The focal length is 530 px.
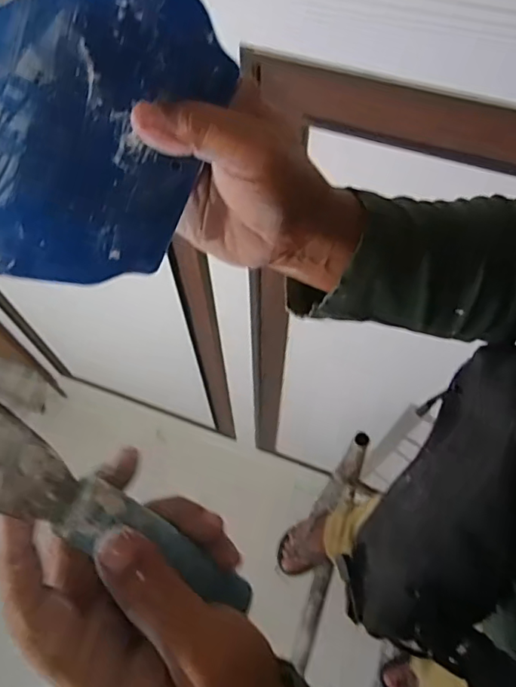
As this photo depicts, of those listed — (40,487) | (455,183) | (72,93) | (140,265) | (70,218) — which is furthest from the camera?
(455,183)

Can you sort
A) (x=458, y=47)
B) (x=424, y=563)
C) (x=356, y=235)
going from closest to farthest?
(x=356, y=235), (x=424, y=563), (x=458, y=47)

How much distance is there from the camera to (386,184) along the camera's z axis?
0.750 meters

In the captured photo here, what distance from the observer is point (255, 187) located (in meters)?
0.241

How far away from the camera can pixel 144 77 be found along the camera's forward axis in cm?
22.8

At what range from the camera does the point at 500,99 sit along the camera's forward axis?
0.618 m

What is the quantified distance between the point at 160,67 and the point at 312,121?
55.6 centimetres

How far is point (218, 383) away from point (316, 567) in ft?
3.838

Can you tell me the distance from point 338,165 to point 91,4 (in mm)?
580

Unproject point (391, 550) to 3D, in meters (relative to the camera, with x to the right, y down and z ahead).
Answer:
(0.095, 0.148, 0.399)

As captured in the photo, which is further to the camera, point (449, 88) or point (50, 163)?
point (449, 88)

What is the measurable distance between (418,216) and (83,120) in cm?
20.7

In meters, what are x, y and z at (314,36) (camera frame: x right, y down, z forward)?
(0.067, -0.368, 0.622)

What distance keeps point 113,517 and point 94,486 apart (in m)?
0.014

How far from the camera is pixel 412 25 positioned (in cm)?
57.1

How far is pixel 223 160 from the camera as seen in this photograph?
0.773 ft

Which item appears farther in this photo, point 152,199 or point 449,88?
point 449,88

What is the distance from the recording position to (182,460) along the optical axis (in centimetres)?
269.9

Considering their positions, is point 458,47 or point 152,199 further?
point 458,47

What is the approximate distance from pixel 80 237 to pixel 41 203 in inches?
0.92

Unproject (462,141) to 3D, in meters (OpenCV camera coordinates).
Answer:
(0.264, -0.262, 0.690)

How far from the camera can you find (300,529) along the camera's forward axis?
4.128 ft

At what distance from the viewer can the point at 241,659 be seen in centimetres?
21.6
